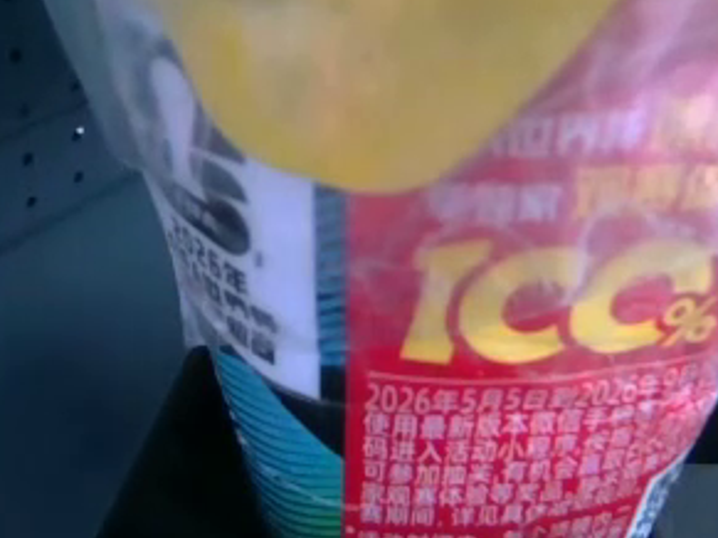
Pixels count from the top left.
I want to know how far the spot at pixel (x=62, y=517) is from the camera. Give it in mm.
Roughly 282 millimetres.
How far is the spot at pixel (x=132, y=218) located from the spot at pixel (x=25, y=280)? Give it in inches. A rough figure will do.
Best guess: 2 inches.
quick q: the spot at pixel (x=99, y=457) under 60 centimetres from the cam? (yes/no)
yes
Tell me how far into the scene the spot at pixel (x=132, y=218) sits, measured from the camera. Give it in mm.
It's 380 millimetres away.
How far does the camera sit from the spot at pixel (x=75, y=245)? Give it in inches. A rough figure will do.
About 14 inches from the camera.
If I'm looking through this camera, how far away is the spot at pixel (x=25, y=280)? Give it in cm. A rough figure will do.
That's 34 centimetres.
